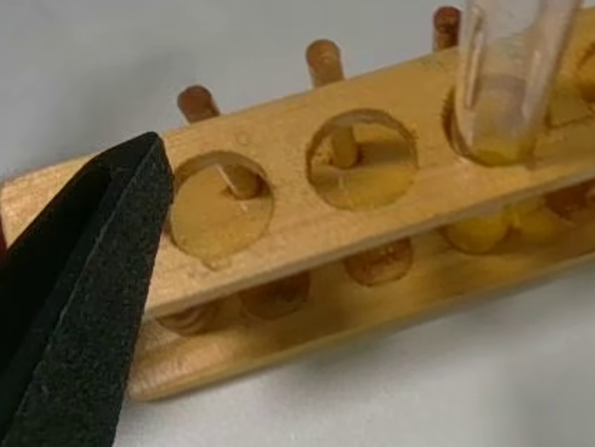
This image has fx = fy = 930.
[request] Could you figure out which of point [19, 188] and point [581, 317] is farther away?
[reply] point [581, 317]
[request] In terms of depth, which comes first from the camera: point [60, 300] or point [434, 403]?
[reply] point [60, 300]
[request] Estimate, in the real 3D scene, the distance from point [524, 6] to point [361, 185]. (Unit: m)
[reply] 0.069
